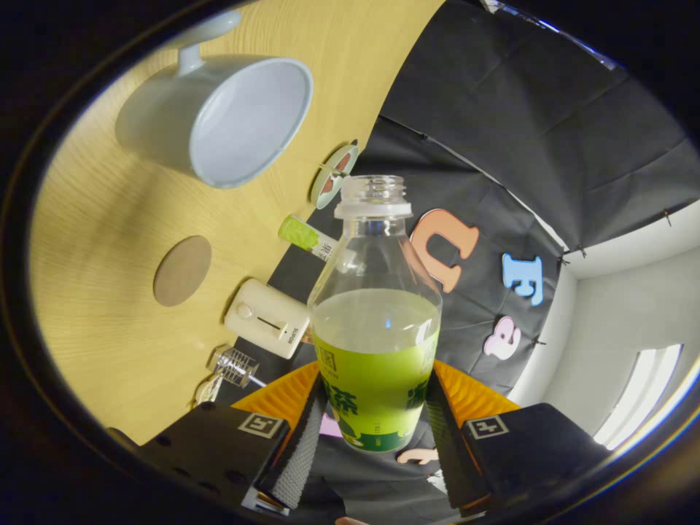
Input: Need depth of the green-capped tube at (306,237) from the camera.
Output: 19.6 inches
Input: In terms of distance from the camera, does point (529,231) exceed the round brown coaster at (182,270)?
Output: yes
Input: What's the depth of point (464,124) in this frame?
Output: 28.4 inches
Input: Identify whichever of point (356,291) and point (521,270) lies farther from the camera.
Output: point (521,270)
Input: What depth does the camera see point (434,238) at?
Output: 33.4 inches
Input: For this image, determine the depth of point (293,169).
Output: 16.8 inches
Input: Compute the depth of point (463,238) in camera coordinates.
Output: 34.4 inches
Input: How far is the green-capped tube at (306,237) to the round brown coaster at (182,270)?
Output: 11.1 inches
